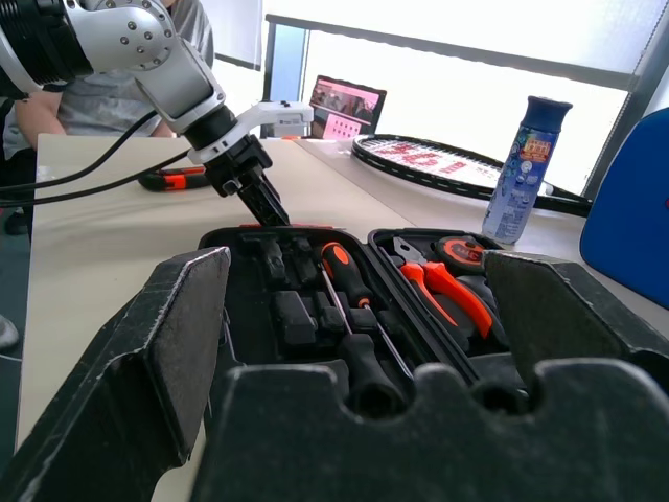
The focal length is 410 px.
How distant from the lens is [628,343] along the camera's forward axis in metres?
0.06

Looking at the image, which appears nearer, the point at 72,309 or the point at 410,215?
the point at 72,309

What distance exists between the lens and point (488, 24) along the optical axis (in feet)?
2.61

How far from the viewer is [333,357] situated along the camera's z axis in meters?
0.27

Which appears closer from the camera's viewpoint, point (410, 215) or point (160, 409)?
point (160, 409)

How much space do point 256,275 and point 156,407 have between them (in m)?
0.27

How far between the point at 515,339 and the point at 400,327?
0.20 m

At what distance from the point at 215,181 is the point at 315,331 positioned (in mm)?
180

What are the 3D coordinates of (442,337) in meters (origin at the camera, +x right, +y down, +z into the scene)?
(0.074, 0.058, 0.269)

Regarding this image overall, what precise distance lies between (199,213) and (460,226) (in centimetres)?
31.5

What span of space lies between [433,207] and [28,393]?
0.49 m

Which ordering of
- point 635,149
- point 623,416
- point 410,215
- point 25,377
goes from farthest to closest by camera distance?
point 410,215 > point 635,149 > point 25,377 > point 623,416

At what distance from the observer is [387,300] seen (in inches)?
12.14

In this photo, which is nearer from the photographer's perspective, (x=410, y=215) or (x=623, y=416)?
(x=623, y=416)

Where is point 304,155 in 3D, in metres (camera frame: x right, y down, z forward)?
(-0.044, -0.164, 0.727)

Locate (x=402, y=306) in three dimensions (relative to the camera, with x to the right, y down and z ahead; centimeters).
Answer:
(5.2, 4.2, 29.4)

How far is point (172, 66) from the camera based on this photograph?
315 millimetres

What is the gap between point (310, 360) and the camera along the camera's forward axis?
0.846 ft

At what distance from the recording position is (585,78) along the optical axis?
680mm

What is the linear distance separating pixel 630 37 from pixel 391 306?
64.9cm

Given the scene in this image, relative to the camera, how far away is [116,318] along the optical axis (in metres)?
0.06

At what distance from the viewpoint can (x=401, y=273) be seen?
333 millimetres

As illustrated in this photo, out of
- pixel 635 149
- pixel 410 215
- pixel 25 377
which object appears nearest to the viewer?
pixel 25 377
